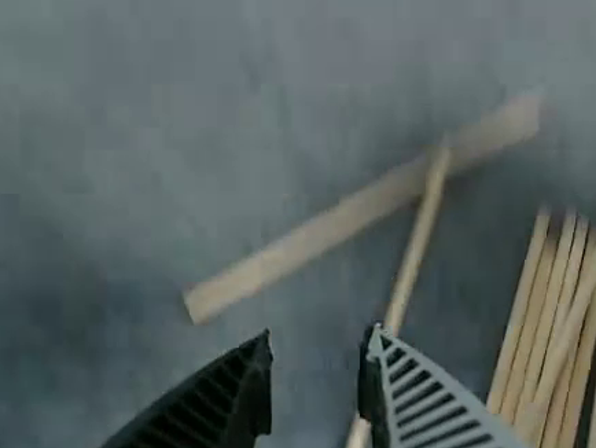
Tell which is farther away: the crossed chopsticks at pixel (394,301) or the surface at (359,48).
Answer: The surface at (359,48).
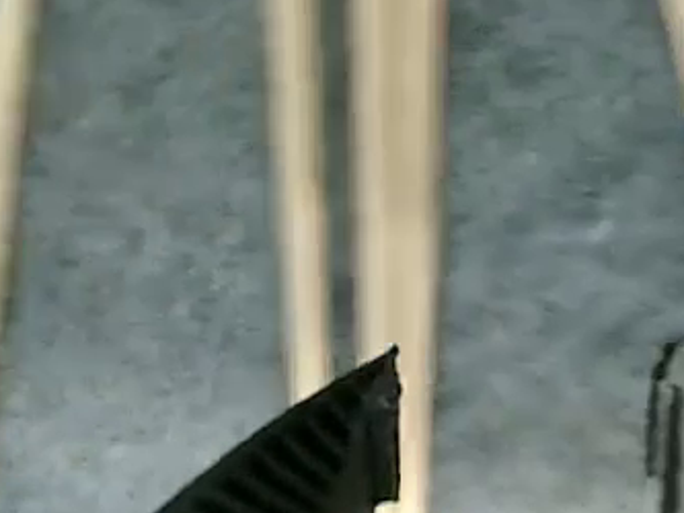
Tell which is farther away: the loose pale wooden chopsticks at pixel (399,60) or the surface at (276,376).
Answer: The surface at (276,376).
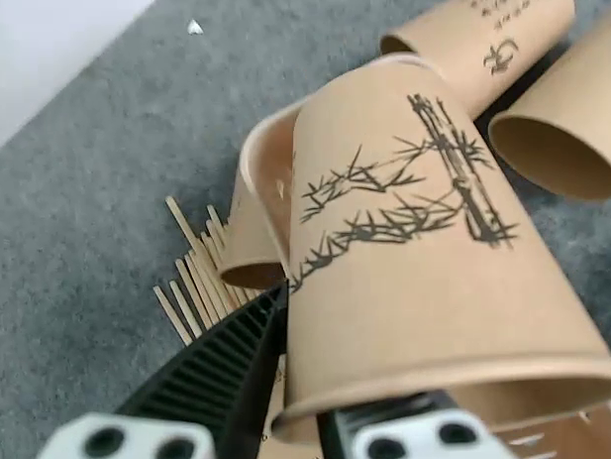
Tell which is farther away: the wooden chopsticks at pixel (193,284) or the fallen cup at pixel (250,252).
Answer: The wooden chopsticks.
